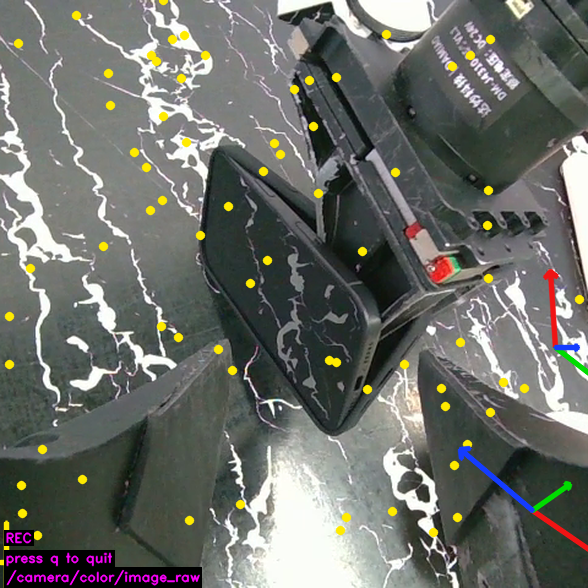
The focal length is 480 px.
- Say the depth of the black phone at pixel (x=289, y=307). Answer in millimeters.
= 201
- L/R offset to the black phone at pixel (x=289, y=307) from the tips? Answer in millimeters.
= left 17
